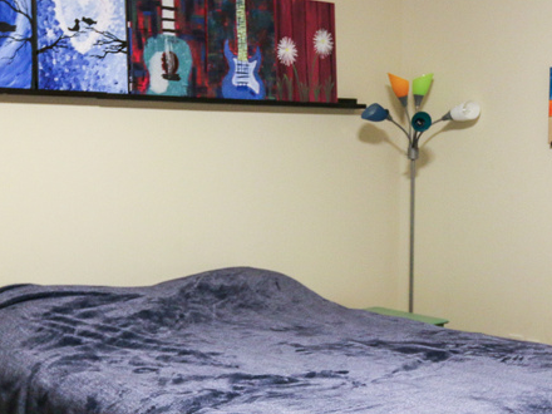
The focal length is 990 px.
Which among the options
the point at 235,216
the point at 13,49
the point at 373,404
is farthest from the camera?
the point at 235,216

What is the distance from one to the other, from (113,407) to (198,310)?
107 cm

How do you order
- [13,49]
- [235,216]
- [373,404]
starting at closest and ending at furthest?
[373,404]
[13,49]
[235,216]

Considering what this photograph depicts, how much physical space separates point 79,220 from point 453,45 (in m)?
2.00

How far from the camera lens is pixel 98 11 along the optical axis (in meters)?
3.75

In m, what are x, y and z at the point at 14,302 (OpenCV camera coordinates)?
(-0.88, 0.32, 3.34)

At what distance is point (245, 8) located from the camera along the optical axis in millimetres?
4193

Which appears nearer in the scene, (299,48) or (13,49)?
(13,49)

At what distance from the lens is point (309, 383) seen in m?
2.68

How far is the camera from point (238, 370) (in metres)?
2.83

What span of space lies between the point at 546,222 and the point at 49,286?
2194 mm

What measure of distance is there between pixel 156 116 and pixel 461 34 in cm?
157

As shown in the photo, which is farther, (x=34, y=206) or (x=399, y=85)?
(x=399, y=85)

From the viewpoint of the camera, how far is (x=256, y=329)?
3481mm

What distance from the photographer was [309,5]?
4.43m

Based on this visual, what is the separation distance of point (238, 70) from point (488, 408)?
2.16 meters

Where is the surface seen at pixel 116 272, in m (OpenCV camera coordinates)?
(-0.62, 0.26, 3.88)

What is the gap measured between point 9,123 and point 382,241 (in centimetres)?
201

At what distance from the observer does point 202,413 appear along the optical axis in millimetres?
2404

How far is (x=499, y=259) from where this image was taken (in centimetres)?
454

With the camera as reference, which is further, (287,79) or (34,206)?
(287,79)

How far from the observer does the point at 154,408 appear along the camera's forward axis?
98.5 inches

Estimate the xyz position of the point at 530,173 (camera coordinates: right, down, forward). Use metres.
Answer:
(1.14, -0.15, 4.41)
